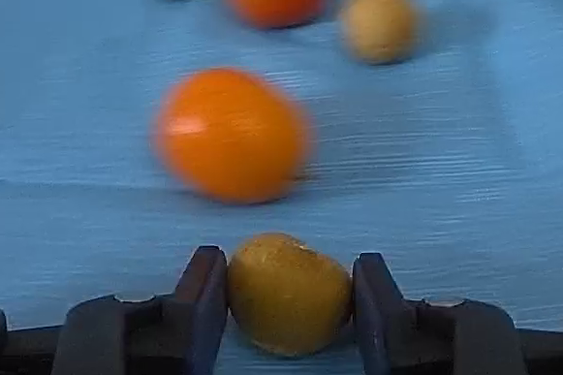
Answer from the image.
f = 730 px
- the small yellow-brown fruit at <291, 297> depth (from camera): 13 cm
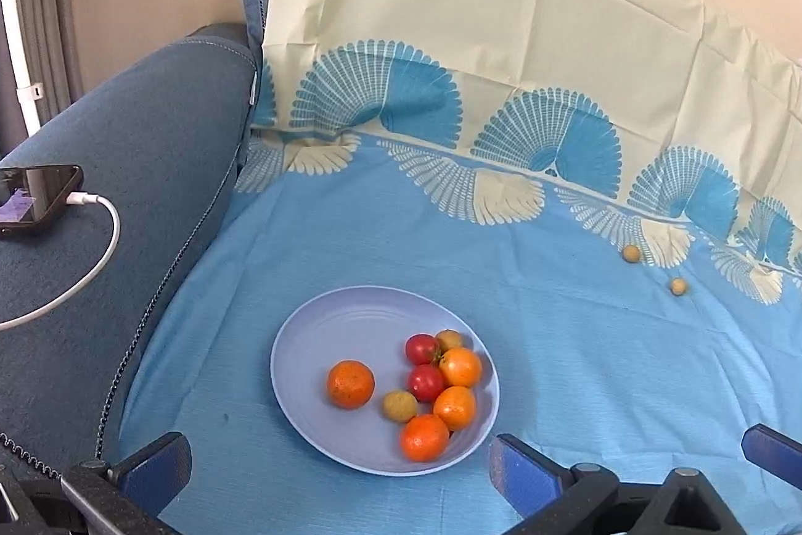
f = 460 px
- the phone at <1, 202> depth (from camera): 24 cm
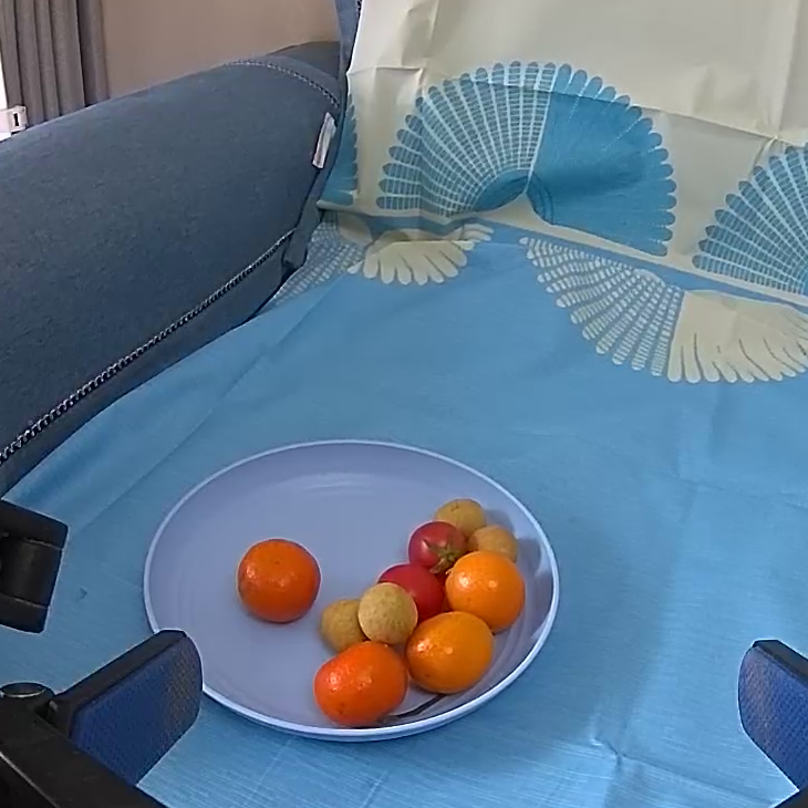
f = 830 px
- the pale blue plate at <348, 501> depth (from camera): 44 cm
